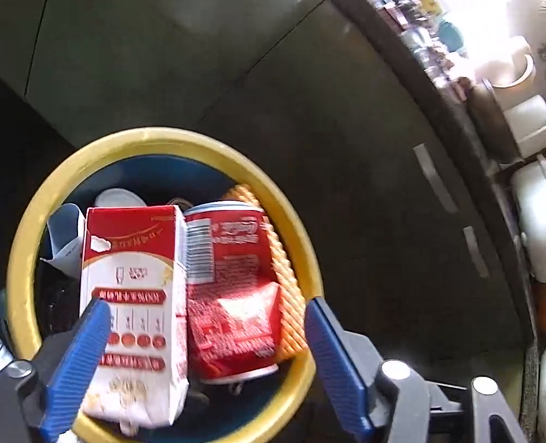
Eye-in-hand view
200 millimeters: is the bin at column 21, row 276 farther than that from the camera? nope
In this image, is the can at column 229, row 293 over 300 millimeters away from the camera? nope
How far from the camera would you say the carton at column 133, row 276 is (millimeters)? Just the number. 159
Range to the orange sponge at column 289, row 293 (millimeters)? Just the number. 236
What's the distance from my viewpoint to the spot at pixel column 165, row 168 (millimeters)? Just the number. 241
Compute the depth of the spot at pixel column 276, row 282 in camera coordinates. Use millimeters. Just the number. 220
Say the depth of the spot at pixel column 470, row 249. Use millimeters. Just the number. 543
